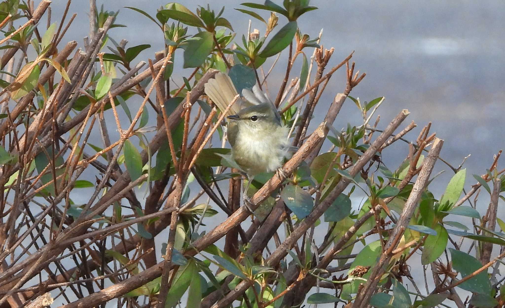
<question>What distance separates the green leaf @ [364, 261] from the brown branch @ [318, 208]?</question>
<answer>Approx. 5.4 centimeters.</answer>
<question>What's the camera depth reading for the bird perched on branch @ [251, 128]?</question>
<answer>Approx. 78.5 centimeters.</answer>
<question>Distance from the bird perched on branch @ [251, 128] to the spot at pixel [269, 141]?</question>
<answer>Approx. 2.7 centimeters.</answer>
